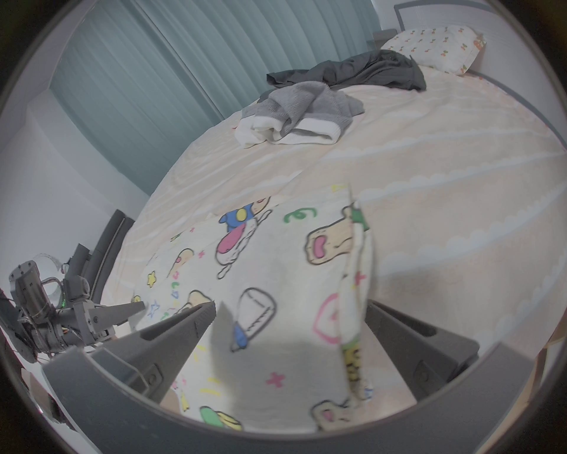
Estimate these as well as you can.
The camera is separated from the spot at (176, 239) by 18.5 centimeters.
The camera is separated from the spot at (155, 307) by 12.3 centimeters.
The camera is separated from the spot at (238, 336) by 6.8 centimeters.
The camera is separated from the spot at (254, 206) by 15.2 centimeters.
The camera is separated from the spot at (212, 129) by 102.7 centimeters.
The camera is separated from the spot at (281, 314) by 6.8 centimeters.
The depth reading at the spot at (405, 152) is 14.8 centimeters.
